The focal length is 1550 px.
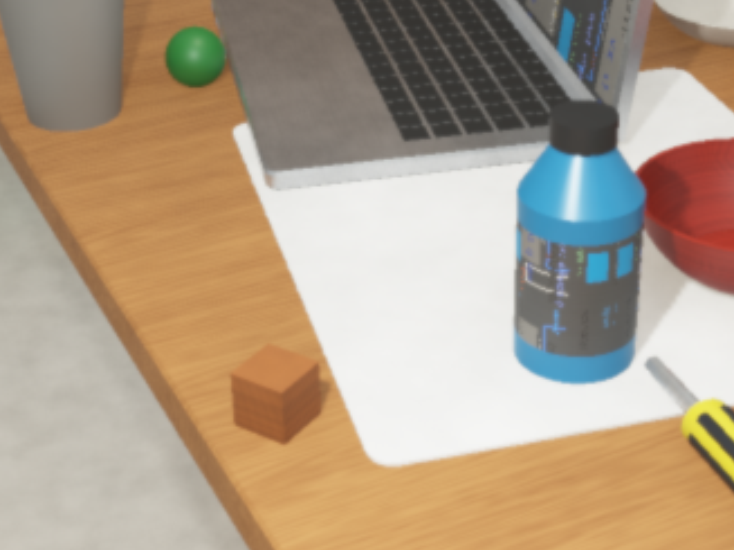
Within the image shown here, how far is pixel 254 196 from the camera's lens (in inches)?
34.35

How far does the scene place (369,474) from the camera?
2.152 feet

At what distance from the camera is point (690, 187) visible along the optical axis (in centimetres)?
81.5

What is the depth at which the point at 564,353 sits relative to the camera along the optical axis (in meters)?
0.698

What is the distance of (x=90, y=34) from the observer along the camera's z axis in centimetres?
91.8

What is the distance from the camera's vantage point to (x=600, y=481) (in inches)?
25.55

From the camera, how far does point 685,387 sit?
67.4cm

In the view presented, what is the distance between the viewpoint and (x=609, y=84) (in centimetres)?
89.9

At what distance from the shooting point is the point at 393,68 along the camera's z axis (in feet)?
3.246
